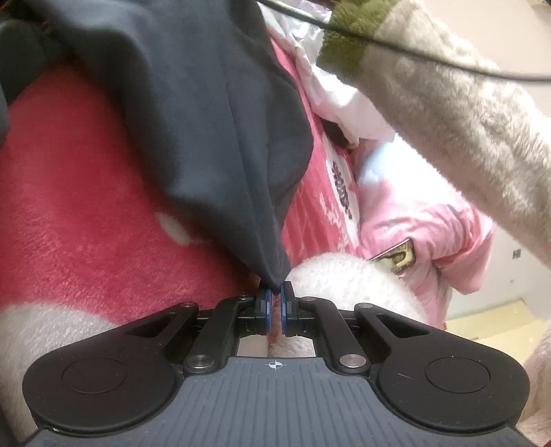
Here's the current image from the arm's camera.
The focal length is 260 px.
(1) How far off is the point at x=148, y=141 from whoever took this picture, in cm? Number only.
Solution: 9.3
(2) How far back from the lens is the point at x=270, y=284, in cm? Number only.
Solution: 13.8
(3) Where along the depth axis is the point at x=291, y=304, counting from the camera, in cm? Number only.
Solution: 10.8
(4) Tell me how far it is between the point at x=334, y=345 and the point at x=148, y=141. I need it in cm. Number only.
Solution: 10.1
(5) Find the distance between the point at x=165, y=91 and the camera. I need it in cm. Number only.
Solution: 9.2
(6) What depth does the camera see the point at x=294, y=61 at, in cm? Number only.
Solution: 42.1
